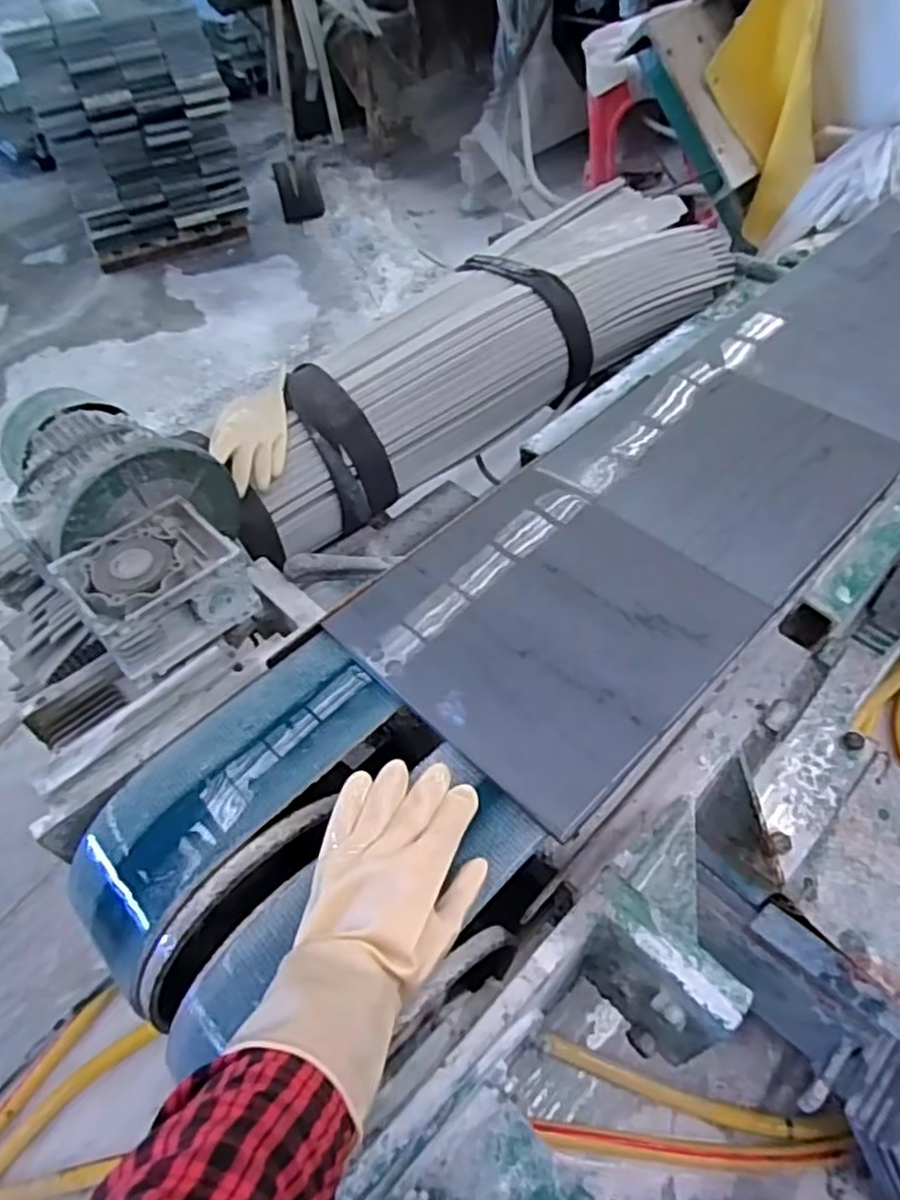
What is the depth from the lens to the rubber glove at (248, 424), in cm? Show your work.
Edges: (284, 367), (240, 496)
True size across the line of sight ≈ 18.7 cm
Size in the image = √((284 - 240)² + (496 - 367)²) = 136 px
Focal length ≈ 710 px
Depth = focal length × true size / size in the image = 710 × 18.7 / 136 = 97.6 cm
